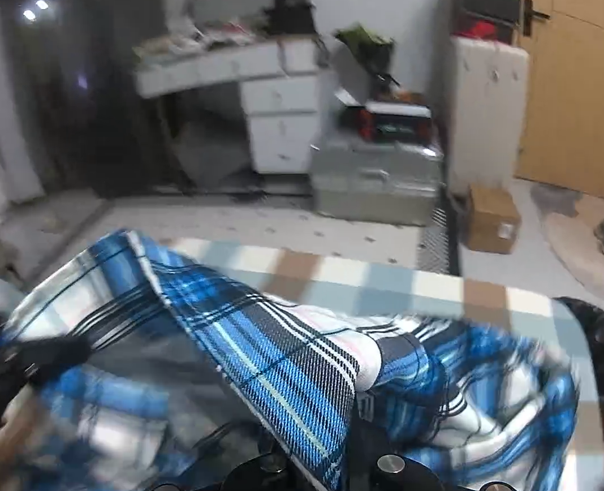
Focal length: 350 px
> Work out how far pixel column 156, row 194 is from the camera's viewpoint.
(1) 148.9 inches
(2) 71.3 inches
2
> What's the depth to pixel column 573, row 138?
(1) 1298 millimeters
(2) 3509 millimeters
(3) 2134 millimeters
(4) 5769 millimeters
1
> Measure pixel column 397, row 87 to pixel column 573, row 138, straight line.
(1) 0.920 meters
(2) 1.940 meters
1
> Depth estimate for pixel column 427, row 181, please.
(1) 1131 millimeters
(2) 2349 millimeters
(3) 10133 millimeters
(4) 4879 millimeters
1
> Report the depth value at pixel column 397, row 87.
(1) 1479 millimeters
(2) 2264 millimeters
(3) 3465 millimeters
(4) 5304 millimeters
1
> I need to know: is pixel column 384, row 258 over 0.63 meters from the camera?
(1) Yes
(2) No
1
